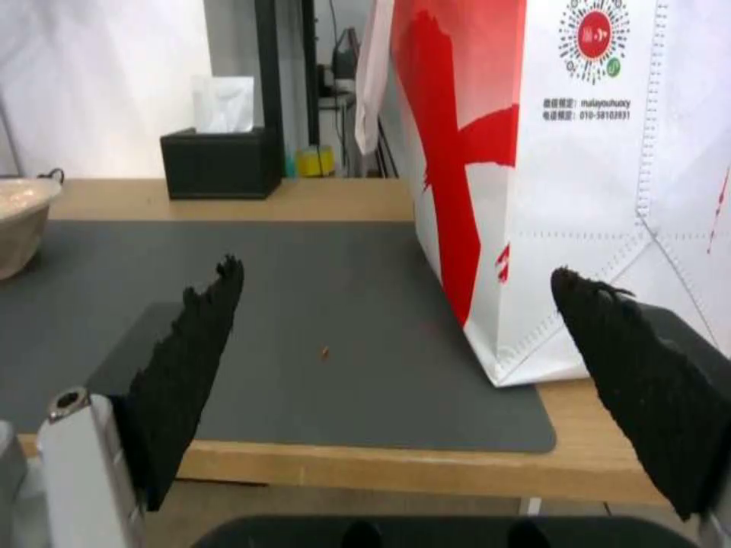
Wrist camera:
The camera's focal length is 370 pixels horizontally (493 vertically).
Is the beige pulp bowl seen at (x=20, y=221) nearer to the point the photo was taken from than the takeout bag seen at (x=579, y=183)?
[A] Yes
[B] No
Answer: [B] No
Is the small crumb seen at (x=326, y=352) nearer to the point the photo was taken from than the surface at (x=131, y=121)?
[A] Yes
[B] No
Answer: [A] Yes
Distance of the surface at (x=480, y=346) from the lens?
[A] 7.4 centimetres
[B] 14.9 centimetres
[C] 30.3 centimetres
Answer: [C] 30.3 centimetres
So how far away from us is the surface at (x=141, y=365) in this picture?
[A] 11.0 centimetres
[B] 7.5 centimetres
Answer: [B] 7.5 centimetres
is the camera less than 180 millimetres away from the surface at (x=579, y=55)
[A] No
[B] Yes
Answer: [A] No
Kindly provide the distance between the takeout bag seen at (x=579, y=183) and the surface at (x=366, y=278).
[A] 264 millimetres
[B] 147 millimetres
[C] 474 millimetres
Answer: [A] 264 millimetres
